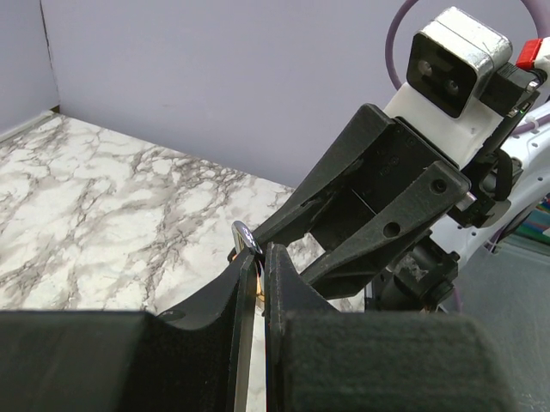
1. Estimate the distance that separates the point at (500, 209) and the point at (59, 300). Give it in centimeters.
I'd say 50.2 cm.
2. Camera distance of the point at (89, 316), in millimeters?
About 33 mm.
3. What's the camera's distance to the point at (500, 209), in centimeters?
Looks like 29.1 cm.
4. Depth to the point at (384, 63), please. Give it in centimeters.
About 60.0 cm.
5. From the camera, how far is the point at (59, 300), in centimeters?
Around 42.2 cm.
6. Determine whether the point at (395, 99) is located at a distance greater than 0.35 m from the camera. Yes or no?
No.
